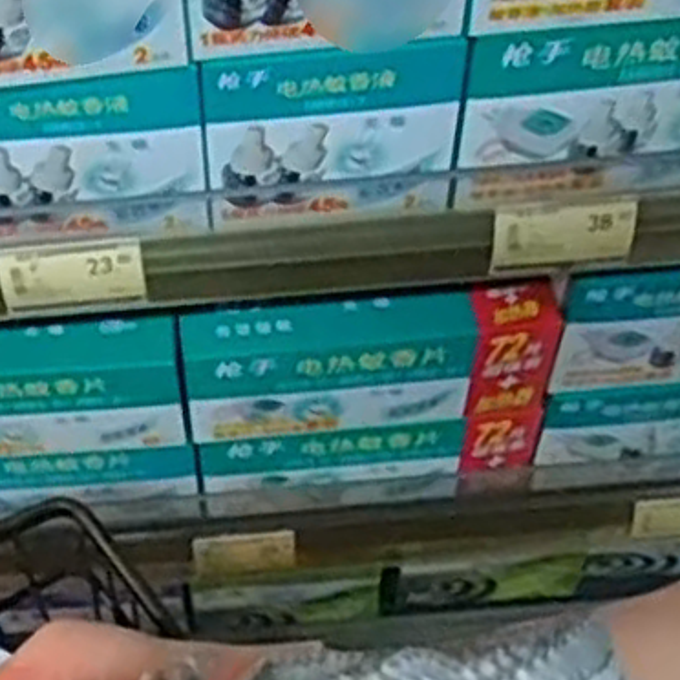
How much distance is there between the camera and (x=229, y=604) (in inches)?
36.44

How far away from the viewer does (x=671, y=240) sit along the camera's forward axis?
598 millimetres

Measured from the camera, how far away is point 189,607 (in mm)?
913

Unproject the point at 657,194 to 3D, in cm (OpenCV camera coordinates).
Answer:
(15.0, -7.0, 58.4)

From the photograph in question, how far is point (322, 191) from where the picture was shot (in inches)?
21.51

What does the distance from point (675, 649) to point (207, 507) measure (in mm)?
529

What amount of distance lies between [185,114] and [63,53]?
0.213ft

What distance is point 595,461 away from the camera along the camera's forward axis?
798 mm

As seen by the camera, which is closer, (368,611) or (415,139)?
(415,139)

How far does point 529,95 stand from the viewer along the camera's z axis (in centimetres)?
52.8

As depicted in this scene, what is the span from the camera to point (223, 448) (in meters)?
0.73

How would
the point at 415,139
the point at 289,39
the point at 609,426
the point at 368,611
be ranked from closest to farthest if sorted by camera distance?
the point at 289,39, the point at 415,139, the point at 609,426, the point at 368,611

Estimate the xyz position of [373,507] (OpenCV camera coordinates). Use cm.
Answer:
(2.1, 11.0, 79.9)

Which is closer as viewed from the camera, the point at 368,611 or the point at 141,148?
the point at 141,148

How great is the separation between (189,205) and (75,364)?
0.15 m

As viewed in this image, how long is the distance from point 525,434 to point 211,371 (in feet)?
0.71

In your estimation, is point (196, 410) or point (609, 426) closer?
point (196, 410)

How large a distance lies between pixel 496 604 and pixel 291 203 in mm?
549

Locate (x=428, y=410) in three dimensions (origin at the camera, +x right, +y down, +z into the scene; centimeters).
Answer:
(5.2, 4.2, 72.5)

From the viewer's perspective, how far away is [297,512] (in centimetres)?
79.2

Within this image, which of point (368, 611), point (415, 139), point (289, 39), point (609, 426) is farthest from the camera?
point (368, 611)

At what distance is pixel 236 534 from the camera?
0.79 metres

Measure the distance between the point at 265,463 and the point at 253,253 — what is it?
0.715 ft
